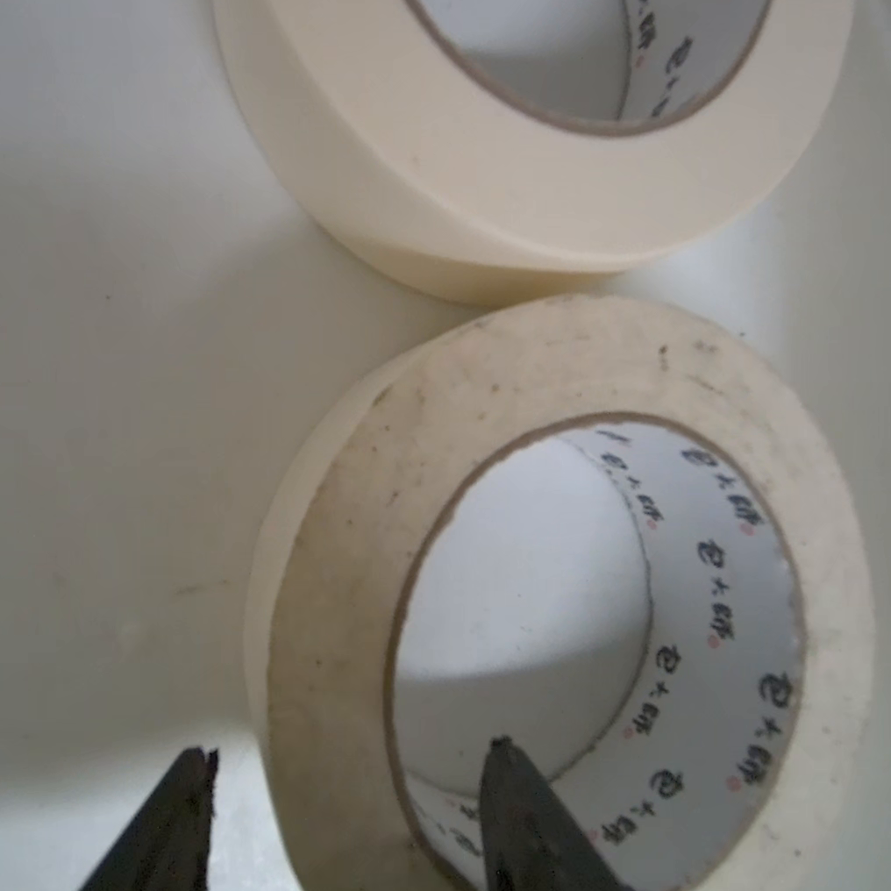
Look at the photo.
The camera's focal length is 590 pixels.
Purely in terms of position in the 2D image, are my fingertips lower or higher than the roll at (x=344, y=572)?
lower
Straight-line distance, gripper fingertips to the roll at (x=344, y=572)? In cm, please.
~4 centimeters
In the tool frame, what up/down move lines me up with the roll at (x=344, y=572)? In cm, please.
up 3 centimeters
